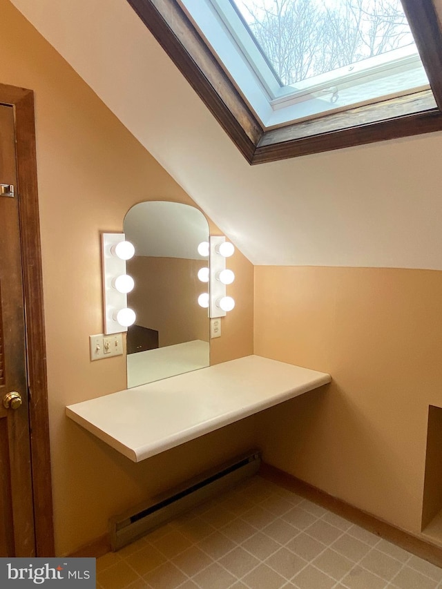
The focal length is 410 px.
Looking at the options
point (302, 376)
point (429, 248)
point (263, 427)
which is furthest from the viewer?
point (263, 427)

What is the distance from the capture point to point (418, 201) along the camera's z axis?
143 cm

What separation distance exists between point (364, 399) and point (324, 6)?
1.58 m

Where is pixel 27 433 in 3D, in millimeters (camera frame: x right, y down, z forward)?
(-731, 528, 1564)

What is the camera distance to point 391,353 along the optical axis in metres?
1.84

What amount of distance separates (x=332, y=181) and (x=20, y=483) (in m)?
1.62

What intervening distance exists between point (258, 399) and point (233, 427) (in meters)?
0.71

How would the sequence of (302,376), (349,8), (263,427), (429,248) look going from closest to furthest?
(349,8)
(429,248)
(302,376)
(263,427)

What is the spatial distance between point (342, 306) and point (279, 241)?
439 millimetres

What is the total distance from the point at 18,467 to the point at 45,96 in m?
1.38

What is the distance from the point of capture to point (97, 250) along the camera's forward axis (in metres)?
1.71

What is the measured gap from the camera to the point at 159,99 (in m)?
1.52

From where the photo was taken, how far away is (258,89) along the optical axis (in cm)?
152

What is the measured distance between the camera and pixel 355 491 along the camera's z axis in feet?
6.63

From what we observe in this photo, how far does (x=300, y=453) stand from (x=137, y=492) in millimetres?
888

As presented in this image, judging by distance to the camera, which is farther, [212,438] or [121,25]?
[212,438]

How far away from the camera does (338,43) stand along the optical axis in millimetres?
1330

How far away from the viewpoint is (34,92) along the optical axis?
1.48 meters

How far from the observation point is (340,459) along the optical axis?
6.79 feet

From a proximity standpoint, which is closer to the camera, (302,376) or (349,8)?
(349,8)

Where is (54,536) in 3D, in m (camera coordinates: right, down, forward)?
(-0.67, 0.98, 1.67)

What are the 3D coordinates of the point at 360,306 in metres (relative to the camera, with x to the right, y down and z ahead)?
(0.65, 0.06, 1.92)

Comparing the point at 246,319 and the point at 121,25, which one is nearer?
the point at 121,25
